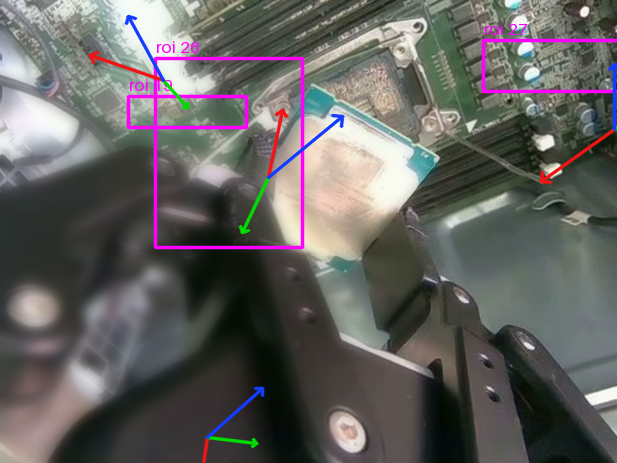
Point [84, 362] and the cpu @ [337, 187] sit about 225 mm from each other.
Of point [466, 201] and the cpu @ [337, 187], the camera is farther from point [466, 201].
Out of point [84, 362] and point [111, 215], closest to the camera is point [111, 215].
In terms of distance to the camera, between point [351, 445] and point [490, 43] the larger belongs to point [490, 43].
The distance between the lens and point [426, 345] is 107 mm.
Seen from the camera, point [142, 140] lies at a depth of 281 mm.
